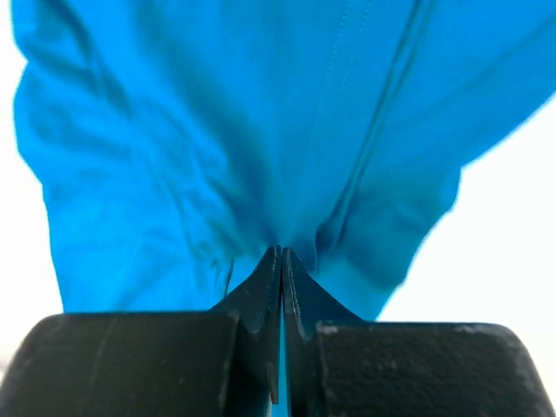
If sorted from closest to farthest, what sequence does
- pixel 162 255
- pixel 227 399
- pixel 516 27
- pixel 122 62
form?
pixel 227 399 → pixel 516 27 → pixel 122 62 → pixel 162 255

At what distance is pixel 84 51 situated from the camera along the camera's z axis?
16.6 cm

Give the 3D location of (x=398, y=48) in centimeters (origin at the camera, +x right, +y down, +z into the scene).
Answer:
(4.3, -6.3, 12.8)

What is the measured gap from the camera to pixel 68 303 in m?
0.240

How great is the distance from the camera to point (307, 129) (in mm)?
148

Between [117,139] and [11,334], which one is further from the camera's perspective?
[11,334]

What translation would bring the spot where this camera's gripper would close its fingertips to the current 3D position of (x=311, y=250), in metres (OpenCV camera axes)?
(0.014, 0.000, 0.019)

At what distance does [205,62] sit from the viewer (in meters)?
0.149

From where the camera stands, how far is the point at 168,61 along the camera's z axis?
15.1 cm

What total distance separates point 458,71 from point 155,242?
0.175m

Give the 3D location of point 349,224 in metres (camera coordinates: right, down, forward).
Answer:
(0.031, 0.005, 0.165)

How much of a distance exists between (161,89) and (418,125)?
115 mm

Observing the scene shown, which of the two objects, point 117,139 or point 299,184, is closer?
point 299,184

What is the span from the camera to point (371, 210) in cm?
16.0

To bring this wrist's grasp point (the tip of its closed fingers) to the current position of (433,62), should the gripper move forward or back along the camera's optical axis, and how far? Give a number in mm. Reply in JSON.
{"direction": "back", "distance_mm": 19}

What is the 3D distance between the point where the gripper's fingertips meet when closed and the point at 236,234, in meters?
0.038

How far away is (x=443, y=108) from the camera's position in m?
0.136

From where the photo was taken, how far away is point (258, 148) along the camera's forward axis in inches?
6.22

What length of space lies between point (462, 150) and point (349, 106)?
0.165 ft

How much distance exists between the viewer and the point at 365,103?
0.454 ft

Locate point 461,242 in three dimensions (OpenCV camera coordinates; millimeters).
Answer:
(84, 14, 161)

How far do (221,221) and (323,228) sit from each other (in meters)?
0.052

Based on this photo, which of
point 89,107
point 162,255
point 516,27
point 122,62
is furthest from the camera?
point 162,255

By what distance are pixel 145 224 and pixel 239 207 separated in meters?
0.065

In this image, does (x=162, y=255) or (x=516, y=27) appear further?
(x=162, y=255)

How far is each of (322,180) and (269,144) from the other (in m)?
0.029

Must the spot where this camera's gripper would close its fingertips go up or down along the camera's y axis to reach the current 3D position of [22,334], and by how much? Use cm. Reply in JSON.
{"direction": "down", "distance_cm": 8.5}
